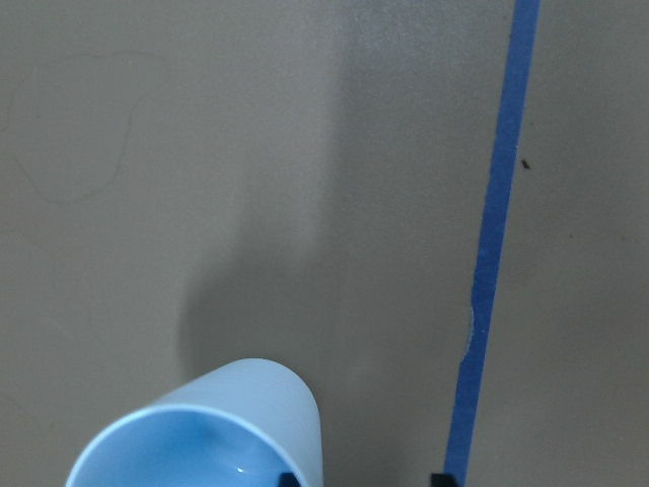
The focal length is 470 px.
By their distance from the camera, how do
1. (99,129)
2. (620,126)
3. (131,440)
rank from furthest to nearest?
(99,129), (620,126), (131,440)

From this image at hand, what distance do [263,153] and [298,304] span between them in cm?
7.0

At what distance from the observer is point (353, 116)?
0.206m

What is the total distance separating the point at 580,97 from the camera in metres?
0.197

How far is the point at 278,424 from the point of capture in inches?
5.56

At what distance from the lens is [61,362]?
222mm

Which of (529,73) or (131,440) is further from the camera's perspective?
(529,73)

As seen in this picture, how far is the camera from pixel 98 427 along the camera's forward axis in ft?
0.729

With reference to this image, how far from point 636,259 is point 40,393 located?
0.278 meters

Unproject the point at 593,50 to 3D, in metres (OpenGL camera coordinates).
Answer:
(0.113, 0.080, -0.195)

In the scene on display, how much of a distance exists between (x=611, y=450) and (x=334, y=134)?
18.3 centimetres

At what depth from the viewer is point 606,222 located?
0.648 ft

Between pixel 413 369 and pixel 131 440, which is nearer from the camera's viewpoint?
pixel 131 440

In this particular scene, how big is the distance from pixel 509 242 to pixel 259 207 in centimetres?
11.1

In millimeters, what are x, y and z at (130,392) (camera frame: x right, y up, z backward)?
(-91, -71, -220)

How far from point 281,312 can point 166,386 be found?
65 mm

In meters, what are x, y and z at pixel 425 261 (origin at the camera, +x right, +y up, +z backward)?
(0.044, -0.008, -0.205)

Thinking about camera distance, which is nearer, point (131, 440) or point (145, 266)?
point (131, 440)

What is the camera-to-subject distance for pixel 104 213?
218 millimetres

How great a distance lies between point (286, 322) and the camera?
0.694 ft

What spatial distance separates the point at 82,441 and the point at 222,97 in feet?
0.576

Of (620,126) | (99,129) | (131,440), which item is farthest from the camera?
(99,129)

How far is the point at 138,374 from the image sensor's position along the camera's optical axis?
21.9 cm
